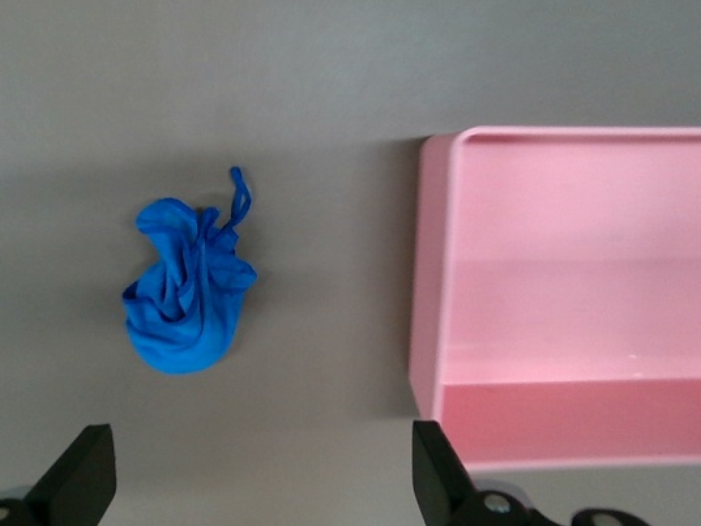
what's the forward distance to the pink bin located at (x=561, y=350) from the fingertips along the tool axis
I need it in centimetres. The forward offset of the pink bin from the gripper's fingertips along the tool axis is 28 centimeters.
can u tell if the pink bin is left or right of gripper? With the gripper as reference, the pink bin sits to the right.
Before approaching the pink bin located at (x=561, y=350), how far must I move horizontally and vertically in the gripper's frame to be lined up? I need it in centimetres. To center the pink bin located at (x=561, y=350) on the tool axis, the gripper moves 25 centimeters right and 7 centimeters down.
